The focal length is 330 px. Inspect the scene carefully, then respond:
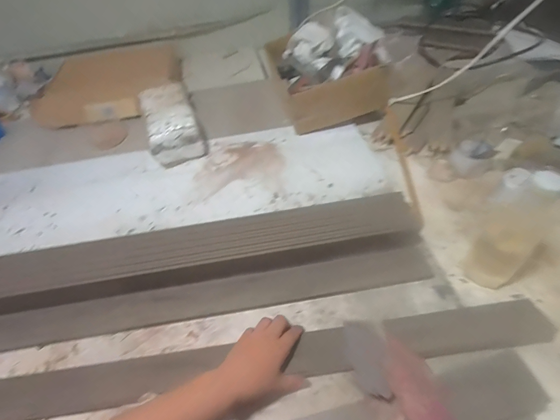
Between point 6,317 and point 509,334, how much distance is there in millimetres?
826

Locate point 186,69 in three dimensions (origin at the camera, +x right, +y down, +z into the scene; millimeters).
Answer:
(-337, -504, 1177)

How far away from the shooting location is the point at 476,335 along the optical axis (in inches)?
18.75

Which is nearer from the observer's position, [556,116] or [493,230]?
[493,230]

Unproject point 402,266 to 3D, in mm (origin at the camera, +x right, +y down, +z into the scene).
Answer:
(224, 103, 597)

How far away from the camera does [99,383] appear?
48.9cm

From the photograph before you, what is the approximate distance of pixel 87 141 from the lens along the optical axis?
41.59 inches

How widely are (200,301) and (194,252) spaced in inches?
3.43

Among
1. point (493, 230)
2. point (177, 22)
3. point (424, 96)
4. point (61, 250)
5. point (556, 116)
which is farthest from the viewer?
point (177, 22)

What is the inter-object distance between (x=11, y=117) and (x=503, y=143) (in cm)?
165.3

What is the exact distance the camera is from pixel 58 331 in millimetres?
554

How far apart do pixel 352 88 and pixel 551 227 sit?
0.53 metres

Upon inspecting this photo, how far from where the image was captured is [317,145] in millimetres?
867

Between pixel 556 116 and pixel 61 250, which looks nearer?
pixel 61 250

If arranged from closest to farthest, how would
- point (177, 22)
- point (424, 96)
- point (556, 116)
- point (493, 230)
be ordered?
point (493, 230) → point (556, 116) → point (424, 96) → point (177, 22)

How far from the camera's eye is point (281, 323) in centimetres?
49.3

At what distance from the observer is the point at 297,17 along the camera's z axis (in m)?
1.22

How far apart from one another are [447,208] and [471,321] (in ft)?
0.94

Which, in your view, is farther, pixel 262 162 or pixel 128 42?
pixel 128 42

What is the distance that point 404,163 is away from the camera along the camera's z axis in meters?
0.81

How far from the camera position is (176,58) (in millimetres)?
1150

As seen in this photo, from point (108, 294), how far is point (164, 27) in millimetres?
971

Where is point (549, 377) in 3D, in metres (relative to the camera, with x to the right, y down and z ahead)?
(0.397, 0.247, 0.480)
